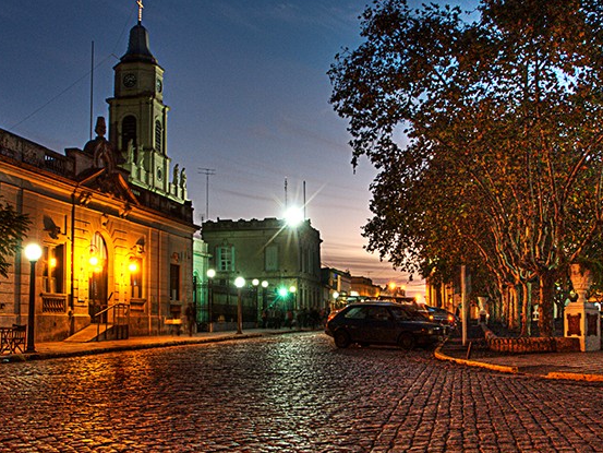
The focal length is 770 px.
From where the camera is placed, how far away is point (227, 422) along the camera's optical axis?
839cm

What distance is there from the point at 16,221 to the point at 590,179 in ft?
59.9

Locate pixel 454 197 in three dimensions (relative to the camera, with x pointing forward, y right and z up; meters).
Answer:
(29.39, 5.90, 1.14)

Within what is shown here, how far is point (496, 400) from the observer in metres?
10.4

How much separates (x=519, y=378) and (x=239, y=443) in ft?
26.1

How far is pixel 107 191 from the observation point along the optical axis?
33921mm

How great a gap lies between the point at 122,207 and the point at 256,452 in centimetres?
3002

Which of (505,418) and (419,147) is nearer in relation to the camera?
(505,418)

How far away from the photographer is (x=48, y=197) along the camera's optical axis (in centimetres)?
2968

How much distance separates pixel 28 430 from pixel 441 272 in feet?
143

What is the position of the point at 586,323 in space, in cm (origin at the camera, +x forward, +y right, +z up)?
(1981, 749, -255)

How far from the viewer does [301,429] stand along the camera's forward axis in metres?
7.93

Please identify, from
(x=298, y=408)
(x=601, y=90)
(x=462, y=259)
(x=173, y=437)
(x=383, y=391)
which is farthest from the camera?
(x=462, y=259)

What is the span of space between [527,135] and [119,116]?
51.8 meters

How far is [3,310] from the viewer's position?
2642 centimetres

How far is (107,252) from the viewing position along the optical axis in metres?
34.6

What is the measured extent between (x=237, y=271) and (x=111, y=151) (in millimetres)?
39965

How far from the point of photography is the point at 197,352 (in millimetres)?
23300

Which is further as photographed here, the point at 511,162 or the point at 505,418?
the point at 511,162

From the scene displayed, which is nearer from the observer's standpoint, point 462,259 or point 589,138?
point 589,138

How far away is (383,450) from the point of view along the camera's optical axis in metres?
6.71

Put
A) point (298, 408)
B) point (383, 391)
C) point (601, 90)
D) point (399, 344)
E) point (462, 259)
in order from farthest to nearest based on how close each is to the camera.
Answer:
point (462, 259) > point (399, 344) > point (601, 90) > point (383, 391) > point (298, 408)

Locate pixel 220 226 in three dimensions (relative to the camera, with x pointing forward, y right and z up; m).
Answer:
(76.45, -7.98, -0.01)
